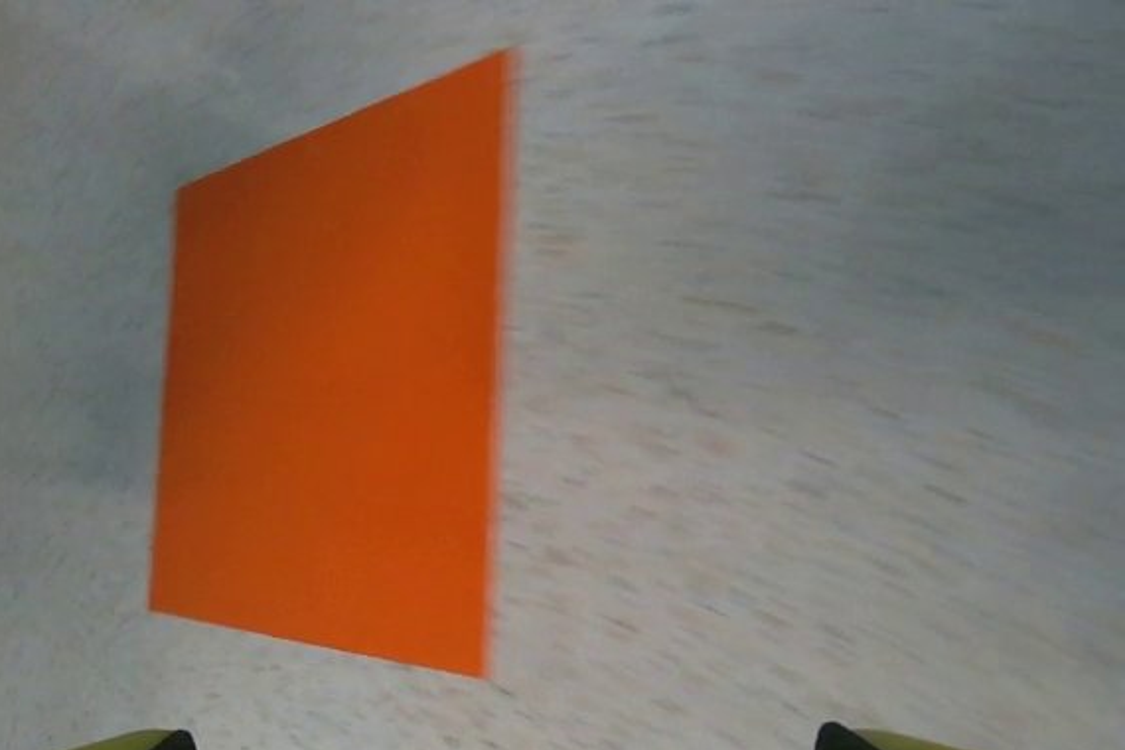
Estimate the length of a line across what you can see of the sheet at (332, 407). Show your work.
Physical size ≈ 19.5 cm
Opposite edges: (317, 644), (352, 114)
Size in the image = √((352 − 317)² + (644 − 114)²) = 531 px
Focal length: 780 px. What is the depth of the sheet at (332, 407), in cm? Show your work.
Depth = focal length × physical size / size in the image = 780 × 19.5 / 531 = 28.6 cm
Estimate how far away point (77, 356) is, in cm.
41.1
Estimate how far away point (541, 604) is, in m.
0.220
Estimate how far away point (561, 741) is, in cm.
21.3
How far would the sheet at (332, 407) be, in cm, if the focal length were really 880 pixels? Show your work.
Depth = focal length × physical size / size in the image = 880 × 19.5 / 531 = 32.3 cm
